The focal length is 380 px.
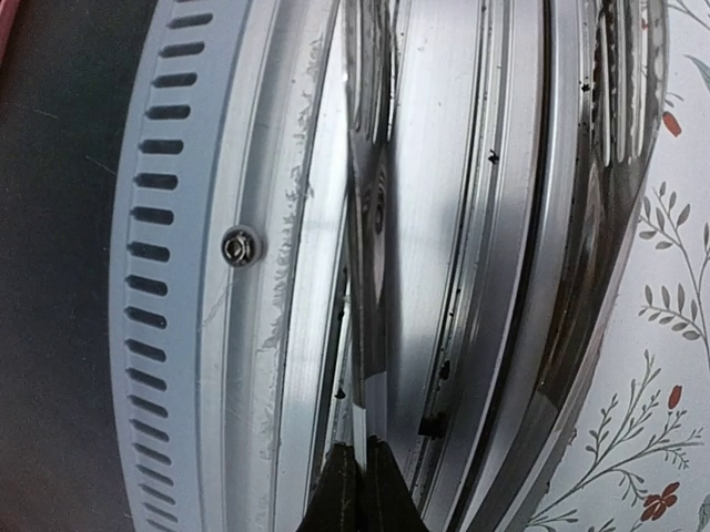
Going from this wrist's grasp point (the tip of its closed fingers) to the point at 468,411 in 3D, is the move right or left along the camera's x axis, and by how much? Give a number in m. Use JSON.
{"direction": "right", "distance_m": 0.030}

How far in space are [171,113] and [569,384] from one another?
14.4 cm

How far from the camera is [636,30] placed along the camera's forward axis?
0.261 ft

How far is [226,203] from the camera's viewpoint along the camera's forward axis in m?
0.100

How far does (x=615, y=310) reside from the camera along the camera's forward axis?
0.090 metres

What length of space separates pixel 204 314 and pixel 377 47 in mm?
90

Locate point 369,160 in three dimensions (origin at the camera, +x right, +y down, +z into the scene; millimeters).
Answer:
(3, -26, 95)

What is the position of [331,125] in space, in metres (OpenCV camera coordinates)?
(-0.007, -0.036, 0.094)

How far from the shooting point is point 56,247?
0.112m

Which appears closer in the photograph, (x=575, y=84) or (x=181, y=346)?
(x=575, y=84)

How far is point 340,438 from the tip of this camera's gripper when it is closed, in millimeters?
12

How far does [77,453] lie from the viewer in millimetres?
122

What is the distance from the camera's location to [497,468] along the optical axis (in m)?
0.099

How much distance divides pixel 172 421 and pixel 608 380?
140 mm

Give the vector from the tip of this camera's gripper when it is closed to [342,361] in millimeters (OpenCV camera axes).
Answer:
(-5, -26, 7)

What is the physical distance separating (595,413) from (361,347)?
75 mm

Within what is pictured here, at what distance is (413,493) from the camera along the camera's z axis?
0.337 feet

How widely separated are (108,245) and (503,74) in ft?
0.432

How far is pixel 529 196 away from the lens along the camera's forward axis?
91mm

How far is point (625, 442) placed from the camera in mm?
92

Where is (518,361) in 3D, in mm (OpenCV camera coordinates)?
(45, 27, 97)

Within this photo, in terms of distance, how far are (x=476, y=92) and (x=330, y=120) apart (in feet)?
0.130

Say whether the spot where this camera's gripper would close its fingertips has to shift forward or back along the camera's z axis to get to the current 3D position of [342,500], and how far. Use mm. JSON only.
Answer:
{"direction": "back", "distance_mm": 27}
